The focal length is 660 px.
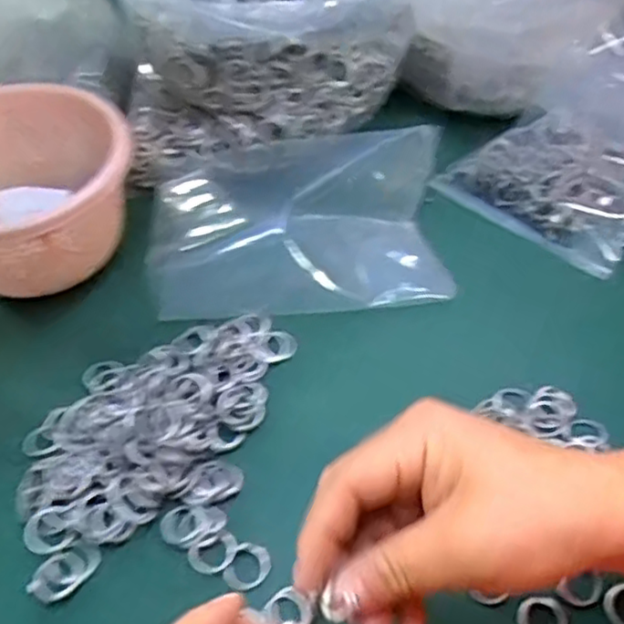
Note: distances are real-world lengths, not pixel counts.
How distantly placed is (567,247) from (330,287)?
0.575ft

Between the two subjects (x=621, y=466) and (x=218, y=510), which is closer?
(x=621, y=466)

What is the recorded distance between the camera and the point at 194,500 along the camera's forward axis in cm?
34.9

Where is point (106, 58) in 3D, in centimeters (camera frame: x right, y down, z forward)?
(-16.1, -19.9, 52.0)

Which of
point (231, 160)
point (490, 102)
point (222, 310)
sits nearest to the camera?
point (222, 310)

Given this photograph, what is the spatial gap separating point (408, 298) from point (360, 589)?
0.23m

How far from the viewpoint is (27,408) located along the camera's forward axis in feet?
1.33

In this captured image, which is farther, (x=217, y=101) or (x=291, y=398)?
(x=217, y=101)

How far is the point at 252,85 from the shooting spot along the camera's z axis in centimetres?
43.3

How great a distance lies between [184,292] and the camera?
43.5cm

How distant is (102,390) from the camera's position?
0.39 meters

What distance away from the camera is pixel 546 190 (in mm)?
469

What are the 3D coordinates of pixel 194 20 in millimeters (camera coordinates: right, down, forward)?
(-68, -170, 386)

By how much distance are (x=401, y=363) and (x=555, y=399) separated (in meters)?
0.09

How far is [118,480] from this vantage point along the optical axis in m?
0.35

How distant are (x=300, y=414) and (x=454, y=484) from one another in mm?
171

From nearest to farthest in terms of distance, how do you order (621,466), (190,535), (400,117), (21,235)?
(621,466) → (190,535) → (21,235) → (400,117)

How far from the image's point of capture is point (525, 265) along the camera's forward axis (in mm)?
455

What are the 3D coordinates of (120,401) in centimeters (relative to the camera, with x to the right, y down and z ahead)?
(-10.9, 5.1, 37.9)

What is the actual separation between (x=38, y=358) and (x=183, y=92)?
19.8 centimetres

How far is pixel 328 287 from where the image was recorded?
0.42m

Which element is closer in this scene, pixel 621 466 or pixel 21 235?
pixel 621 466

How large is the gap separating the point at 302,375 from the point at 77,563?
16.0 cm
